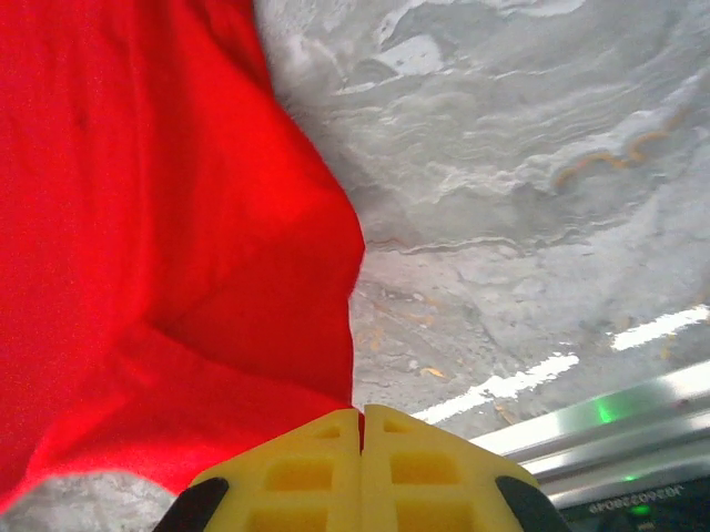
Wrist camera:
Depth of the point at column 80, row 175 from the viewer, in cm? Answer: 32.2 cm
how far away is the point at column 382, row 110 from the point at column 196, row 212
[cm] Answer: 13.6 cm
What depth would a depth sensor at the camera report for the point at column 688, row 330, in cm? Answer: 19.9 cm
